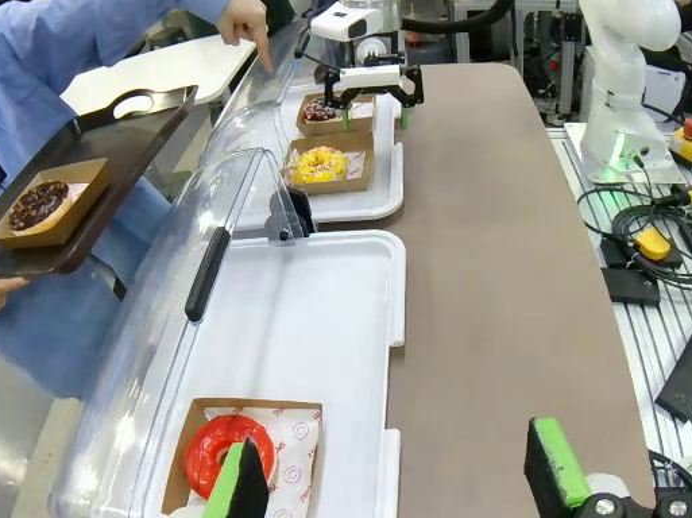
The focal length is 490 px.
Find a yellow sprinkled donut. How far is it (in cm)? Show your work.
Position in the image: (321, 163)
Edges: (294, 165), (347, 165)
Span in the image = 347 − 294 = 53 px
Physical span ≈ 8.7 cm
Depth = focal length × physical span ÷ span in the image = 490 × 8.7 ÷ 53 = 80.4 cm
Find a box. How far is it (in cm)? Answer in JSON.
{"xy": [352, 143], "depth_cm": 84.0}
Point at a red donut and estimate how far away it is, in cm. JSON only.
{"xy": [213, 439], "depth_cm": 44.2}
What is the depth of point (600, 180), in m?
0.98
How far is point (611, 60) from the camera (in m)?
0.81
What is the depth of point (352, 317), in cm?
56.3
